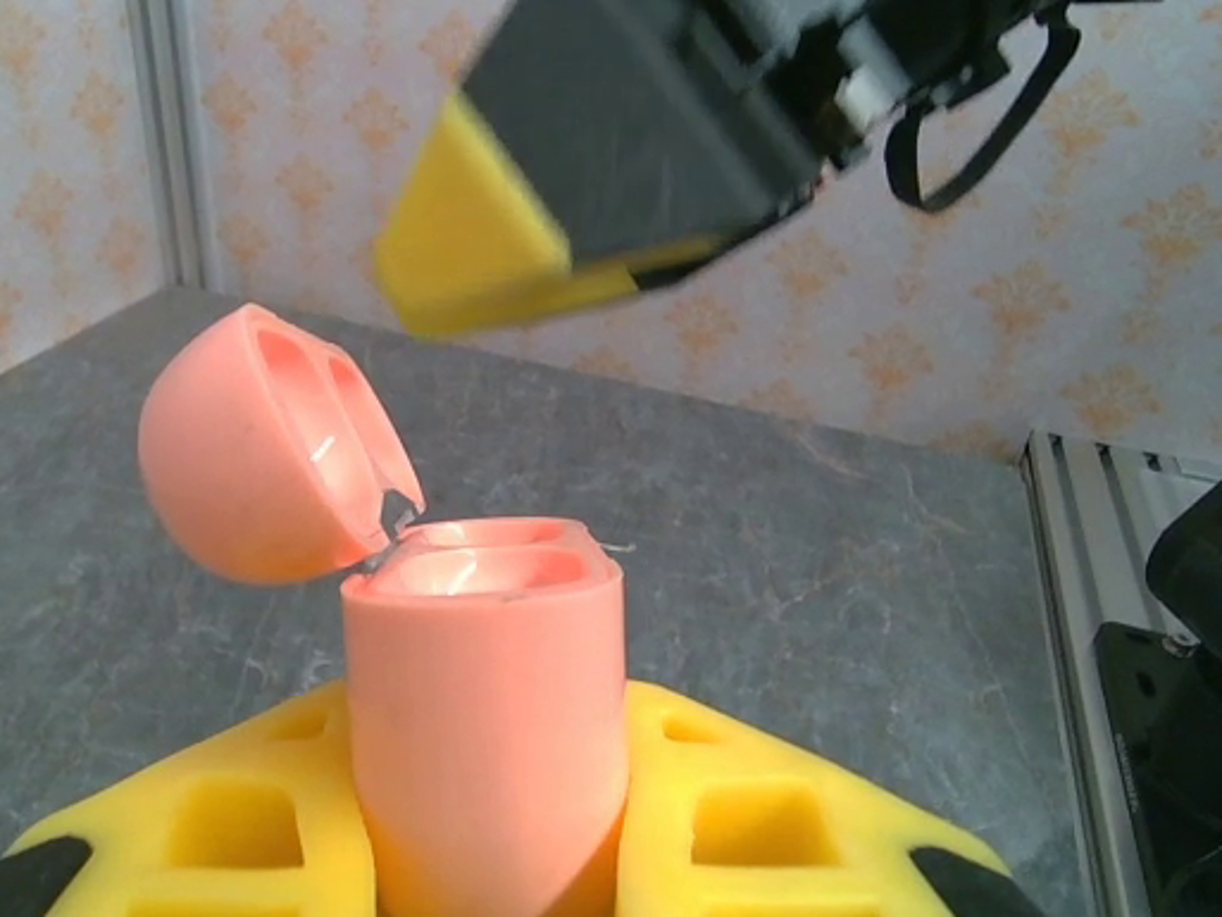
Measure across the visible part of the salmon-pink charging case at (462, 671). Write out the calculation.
Real size ~ 5.0 cm
Edge pixels: (252, 305), (604, 916)
Apparent size = sqrt((604 - 252)**2 + (916 - 305)**2) = 705 px
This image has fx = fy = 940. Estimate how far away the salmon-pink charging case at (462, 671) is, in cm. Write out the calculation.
Distance from the camera = focal length * real size / apparent size = 940 * 5.0 / 705 = 6.7 cm
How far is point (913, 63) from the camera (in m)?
0.194
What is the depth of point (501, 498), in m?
0.577
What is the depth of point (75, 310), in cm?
79.0
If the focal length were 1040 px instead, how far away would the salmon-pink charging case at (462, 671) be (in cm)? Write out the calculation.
Distance from the camera = focal length * real size / apparent size = 1040 * 5.0 / 705 = 7.4 cm
